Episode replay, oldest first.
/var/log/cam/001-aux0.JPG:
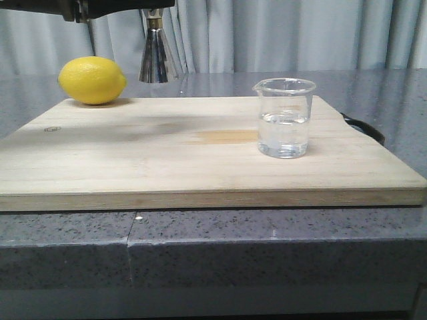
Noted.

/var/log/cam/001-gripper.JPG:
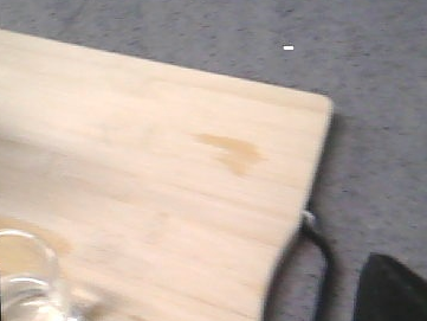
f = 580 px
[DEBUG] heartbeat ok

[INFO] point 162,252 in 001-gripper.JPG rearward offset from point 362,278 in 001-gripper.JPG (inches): 7
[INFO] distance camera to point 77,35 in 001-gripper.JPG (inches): 17
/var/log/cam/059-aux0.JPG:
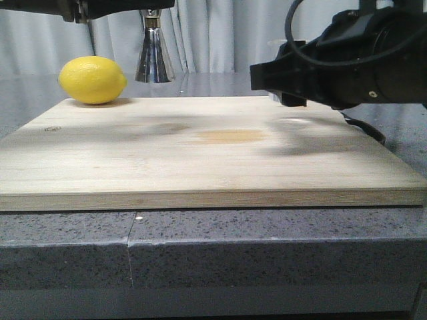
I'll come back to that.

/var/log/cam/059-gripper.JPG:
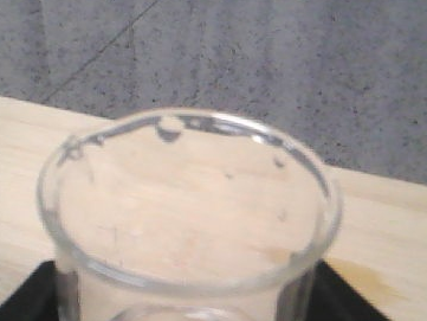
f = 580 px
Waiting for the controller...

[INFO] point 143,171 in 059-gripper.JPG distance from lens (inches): 5
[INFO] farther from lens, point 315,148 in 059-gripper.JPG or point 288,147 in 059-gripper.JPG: point 315,148 in 059-gripper.JPG
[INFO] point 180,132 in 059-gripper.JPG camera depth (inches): 5
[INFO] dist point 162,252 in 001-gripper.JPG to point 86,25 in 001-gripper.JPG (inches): 9
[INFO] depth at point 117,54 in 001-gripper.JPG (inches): 16
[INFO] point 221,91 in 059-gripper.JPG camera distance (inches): 13
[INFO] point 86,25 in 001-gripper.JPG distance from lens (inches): 18
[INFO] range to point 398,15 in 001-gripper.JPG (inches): 18
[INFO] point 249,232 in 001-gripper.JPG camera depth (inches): 12
